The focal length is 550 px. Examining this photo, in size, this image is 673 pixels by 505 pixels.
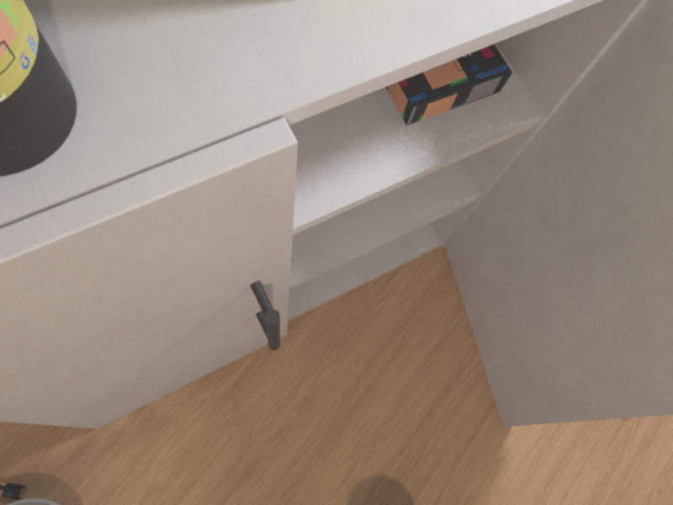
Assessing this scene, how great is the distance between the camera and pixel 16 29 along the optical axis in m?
0.180

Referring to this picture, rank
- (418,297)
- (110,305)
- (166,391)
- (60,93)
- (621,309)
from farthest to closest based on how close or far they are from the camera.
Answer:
(418,297) → (166,391) → (621,309) → (110,305) → (60,93)

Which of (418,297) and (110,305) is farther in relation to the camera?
(418,297)

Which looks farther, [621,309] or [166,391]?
[166,391]

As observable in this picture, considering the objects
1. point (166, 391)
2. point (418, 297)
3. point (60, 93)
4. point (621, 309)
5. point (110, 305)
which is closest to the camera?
point (60, 93)

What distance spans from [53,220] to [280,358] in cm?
46.6

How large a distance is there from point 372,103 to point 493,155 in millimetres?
160

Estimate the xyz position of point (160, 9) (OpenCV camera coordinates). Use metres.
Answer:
(-0.081, -0.112, 0.254)

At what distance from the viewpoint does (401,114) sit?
1.377 ft

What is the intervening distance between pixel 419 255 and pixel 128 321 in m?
0.438

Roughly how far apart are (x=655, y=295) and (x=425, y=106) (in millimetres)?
203

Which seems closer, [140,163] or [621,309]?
[140,163]

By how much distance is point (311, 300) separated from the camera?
2.213ft

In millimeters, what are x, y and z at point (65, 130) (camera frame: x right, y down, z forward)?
(-111, -50, 225)

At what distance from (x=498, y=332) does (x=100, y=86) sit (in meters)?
0.499

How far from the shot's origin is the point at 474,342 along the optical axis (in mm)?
688

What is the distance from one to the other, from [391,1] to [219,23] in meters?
0.084

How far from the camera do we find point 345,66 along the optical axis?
0.832 feet

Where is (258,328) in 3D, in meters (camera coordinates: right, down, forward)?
(-0.078, 0.076, 0.553)

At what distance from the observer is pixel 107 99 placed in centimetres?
23.6

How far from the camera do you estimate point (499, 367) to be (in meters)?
0.633

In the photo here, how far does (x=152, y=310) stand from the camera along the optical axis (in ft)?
1.131

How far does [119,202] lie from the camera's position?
22.2 centimetres
